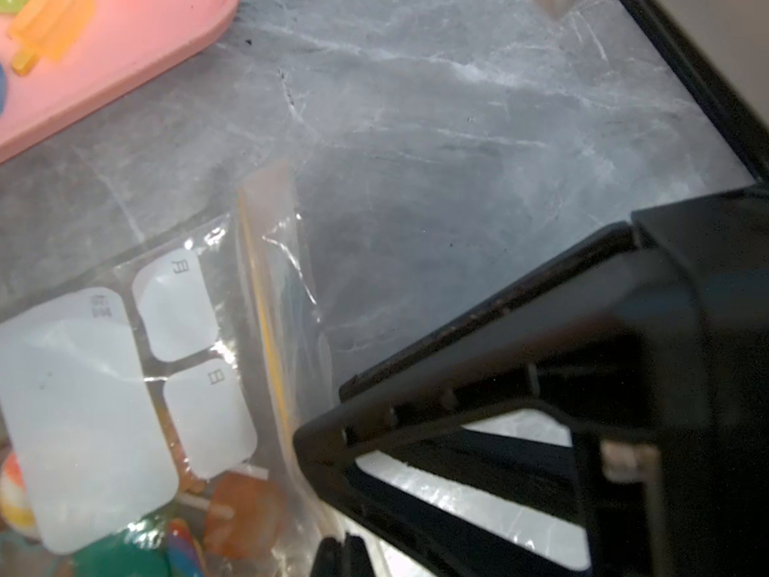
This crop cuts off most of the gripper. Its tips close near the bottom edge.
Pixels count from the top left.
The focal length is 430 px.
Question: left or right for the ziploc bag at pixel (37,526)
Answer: left

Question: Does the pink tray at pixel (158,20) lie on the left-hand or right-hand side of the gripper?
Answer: left

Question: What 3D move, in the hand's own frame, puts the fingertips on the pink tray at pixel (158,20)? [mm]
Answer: 63 left, 105 up and 112 forward

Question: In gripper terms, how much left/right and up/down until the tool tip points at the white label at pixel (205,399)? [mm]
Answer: 36 left and 20 up

